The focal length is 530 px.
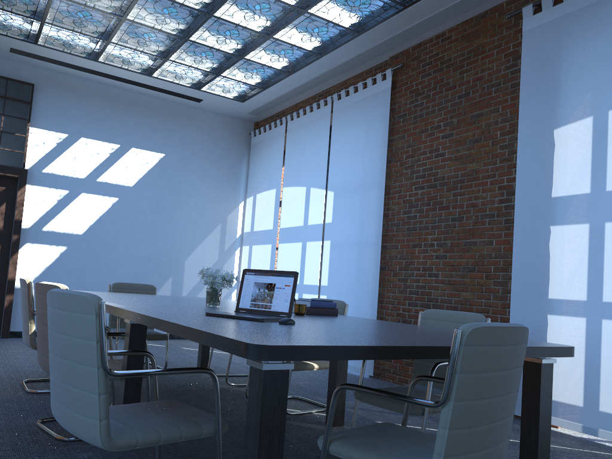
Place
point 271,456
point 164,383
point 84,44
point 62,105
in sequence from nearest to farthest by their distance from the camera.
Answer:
1. point 271,456
2. point 164,383
3. point 84,44
4. point 62,105

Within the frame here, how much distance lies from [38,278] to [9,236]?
2.35ft

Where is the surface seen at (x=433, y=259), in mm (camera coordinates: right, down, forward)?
(1382, 91, 5737)

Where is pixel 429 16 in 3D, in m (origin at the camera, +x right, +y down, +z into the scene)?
(1.32, -2.50, 5.66)

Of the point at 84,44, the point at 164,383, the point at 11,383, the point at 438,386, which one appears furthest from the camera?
the point at 84,44

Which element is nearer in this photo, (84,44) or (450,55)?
(450,55)

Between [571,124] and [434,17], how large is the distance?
6.74ft

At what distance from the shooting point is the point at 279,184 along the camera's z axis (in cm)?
862

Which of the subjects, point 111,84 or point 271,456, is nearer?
point 271,456

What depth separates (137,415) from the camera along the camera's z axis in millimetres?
2276

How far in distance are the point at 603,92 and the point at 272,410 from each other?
3.99m

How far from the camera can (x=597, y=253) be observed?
13.7 ft

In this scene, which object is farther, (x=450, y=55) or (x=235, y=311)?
(x=450, y=55)

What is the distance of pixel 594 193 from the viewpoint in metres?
4.26

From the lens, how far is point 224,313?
2907 millimetres

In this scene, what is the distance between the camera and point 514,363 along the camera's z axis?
6.58 ft

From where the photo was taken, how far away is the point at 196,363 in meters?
6.44

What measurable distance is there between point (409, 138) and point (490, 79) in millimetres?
1183

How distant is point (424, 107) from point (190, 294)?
5.07 metres

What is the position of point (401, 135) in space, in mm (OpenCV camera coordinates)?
(1153, -1386, 6367)

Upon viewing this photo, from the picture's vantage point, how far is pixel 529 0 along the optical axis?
199 inches

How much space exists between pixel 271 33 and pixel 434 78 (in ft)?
6.59

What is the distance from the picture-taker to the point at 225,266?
943 centimetres
